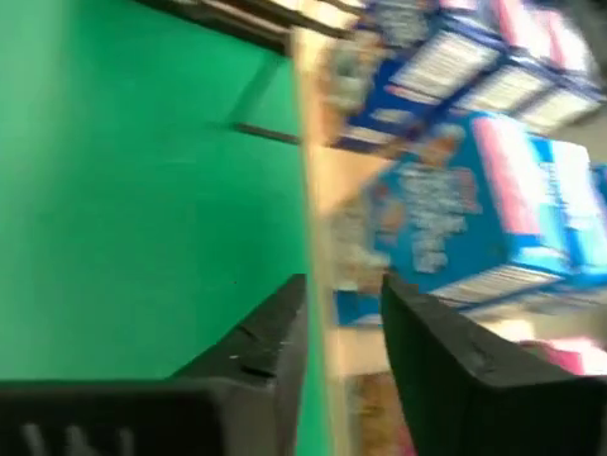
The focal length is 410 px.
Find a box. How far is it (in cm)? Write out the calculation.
Pixel: (572, 96)
Opposite edges: (551, 131), (575, 28)
Size in the image = √((575 − 551)² + (131 − 28)²) = 106 px
Real size ≈ 7.3 cm
Depth = focal length × real size / size in the image = 410 × 7.3 / 106 = 28.2 cm
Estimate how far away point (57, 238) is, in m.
0.32
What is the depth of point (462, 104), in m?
0.27
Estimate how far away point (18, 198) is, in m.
0.32
